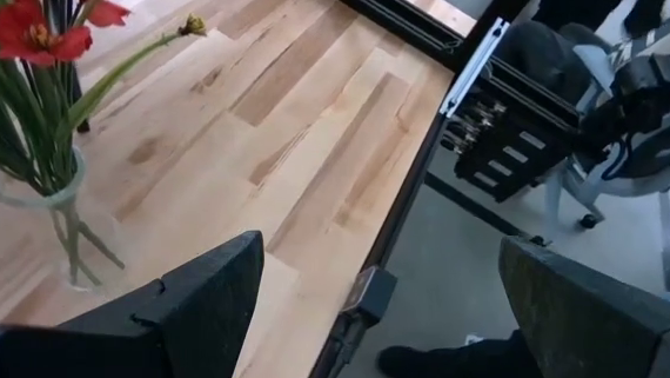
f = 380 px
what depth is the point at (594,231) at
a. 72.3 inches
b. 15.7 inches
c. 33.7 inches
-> a. 72.3 inches
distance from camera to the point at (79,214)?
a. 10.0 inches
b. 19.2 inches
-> a. 10.0 inches
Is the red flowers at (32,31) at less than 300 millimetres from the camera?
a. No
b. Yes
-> b. Yes
